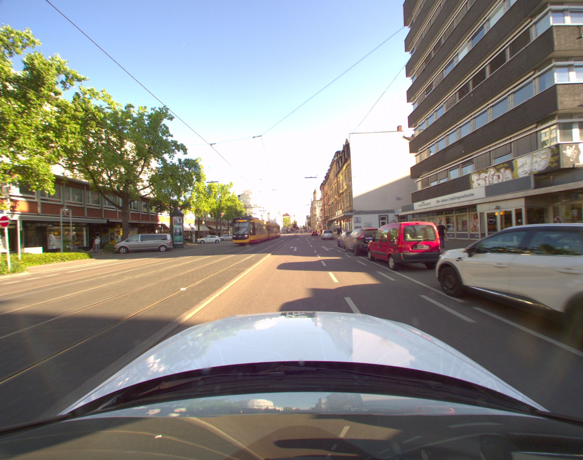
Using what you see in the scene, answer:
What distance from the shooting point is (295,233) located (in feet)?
206

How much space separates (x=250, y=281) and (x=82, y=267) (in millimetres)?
15375

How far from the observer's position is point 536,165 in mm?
12171

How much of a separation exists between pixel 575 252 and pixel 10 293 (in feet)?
49.3

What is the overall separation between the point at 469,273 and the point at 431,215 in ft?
75.7

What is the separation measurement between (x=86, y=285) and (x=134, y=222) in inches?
1195

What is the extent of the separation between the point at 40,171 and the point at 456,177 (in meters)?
33.1

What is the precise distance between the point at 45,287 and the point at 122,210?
777 inches

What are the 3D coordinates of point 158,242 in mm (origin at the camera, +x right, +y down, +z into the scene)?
(-14702, 1434, 23386)

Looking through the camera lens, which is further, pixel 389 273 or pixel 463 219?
pixel 463 219

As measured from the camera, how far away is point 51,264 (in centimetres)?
1489

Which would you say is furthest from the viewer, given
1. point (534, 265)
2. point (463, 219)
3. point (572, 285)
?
point (463, 219)

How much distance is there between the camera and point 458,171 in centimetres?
1981

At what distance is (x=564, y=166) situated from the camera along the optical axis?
36.2ft

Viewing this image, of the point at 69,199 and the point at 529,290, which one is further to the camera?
the point at 69,199

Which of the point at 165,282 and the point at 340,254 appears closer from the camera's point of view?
the point at 165,282

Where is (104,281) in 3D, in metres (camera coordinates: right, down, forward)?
(-7.57, 2.05, 8.65)

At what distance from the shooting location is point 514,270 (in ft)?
11.3

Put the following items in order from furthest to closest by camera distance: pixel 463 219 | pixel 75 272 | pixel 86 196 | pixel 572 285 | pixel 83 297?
pixel 86 196 > pixel 463 219 > pixel 75 272 > pixel 83 297 > pixel 572 285

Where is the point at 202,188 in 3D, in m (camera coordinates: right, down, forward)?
(-19.49, -8.32, 45.83)

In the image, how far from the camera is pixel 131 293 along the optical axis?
6.40 metres

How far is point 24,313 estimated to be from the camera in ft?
16.9

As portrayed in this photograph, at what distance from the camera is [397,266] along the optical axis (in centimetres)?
804
